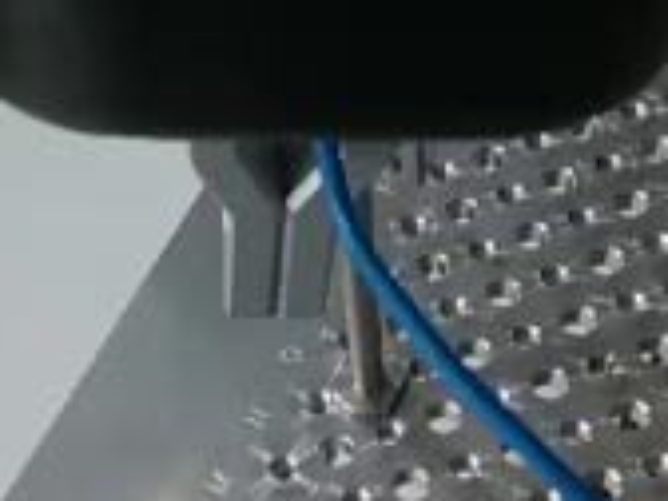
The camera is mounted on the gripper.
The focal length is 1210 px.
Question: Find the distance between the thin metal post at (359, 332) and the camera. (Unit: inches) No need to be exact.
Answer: Roughly 11in

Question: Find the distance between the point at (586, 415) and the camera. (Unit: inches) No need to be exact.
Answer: Roughly 12in

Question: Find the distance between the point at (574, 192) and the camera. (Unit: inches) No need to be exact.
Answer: Roughly 14in

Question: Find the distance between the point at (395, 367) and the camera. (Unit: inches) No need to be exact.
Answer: Roughly 13in

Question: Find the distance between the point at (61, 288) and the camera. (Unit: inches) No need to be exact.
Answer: Roughly 45in

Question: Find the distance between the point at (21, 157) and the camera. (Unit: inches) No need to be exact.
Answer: Roughly 48in

